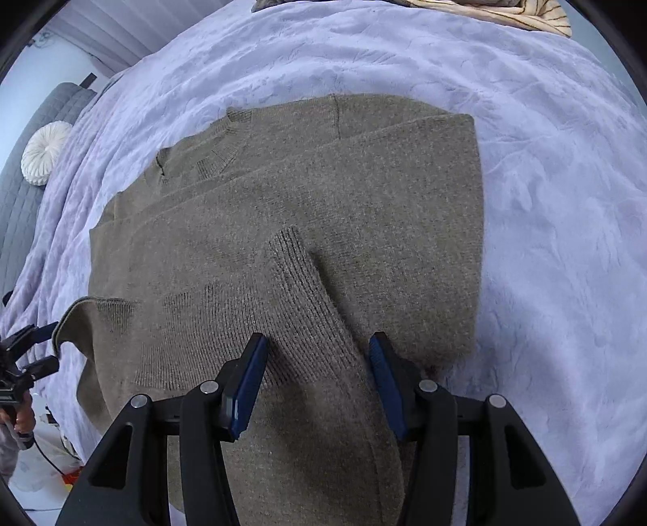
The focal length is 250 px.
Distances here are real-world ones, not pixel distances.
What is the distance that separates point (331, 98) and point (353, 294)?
0.150m

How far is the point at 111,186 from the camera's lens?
1.009ft

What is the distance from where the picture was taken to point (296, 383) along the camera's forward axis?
12.1 cm

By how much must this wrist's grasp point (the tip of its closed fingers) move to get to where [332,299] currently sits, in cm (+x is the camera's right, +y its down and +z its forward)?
(0.7, -2.5, 0.0)

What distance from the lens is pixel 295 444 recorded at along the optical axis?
0.112 meters

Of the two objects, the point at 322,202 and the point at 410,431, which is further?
the point at 322,202

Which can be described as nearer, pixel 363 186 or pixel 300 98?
pixel 363 186

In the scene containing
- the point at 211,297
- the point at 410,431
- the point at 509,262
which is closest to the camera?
the point at 410,431

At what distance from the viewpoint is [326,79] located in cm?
16.2

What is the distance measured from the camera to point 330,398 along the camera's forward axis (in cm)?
11.4

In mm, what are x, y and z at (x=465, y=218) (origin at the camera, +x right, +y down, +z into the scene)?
(77, -31, 112)

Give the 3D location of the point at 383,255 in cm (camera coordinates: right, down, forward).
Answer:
(3.3, -1.1, 12.3)

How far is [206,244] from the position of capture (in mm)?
165

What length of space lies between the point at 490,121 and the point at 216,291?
22.1 centimetres

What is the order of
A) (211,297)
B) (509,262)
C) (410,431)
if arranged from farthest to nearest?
(211,297)
(509,262)
(410,431)

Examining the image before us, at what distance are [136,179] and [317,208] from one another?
29.4 centimetres

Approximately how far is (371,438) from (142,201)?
0.322 meters

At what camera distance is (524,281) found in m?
0.101

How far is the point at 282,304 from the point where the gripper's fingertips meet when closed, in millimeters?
30

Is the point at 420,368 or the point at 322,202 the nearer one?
the point at 420,368

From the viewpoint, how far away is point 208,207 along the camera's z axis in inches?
6.84

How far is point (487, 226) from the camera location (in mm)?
117

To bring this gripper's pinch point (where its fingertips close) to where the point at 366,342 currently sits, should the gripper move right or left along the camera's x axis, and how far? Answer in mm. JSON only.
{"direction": "right", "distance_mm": 23}

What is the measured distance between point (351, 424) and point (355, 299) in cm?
6.4

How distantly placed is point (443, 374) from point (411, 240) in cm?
7.1

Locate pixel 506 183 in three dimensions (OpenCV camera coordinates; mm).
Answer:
(115, -57, 112)

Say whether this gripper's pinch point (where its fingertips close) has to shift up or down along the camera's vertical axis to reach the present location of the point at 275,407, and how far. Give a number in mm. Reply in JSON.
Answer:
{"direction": "down", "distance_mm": 34}
